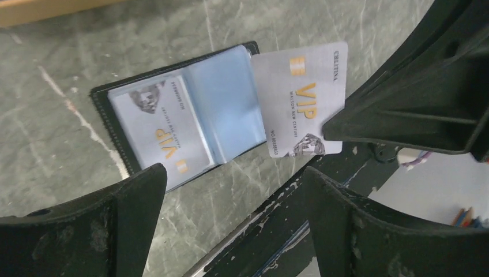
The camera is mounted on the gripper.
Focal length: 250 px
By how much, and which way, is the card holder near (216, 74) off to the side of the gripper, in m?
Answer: left 0.02
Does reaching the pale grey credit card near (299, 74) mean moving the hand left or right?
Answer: right
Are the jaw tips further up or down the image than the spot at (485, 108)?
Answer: down
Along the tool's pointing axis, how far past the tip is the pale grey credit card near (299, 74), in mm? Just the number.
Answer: 43
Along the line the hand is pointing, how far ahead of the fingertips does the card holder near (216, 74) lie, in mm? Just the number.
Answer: 108
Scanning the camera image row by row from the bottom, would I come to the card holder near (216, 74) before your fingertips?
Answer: no
